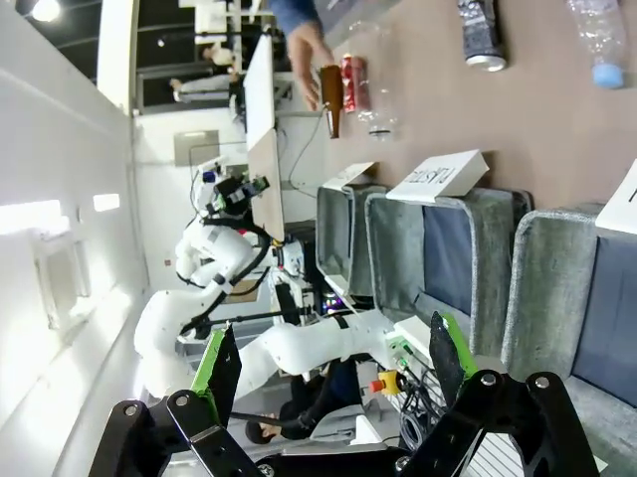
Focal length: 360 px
What's the spatial distance between the spot at pixel (x=306, y=314) and the CAN basket @ (x=547, y=289)? [m] Answer in JSON. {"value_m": 1.74}
What's the spatial distance between the spot at pixel (x=125, y=202) and the spot at pixel (x=106, y=392)? [m] Answer in JSON. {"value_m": 2.92}
What's the spatial distance between the spot at pixel (x=278, y=151) and the spot at pixel (x=414, y=406)? [m] Answer in JSON. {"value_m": 1.67}
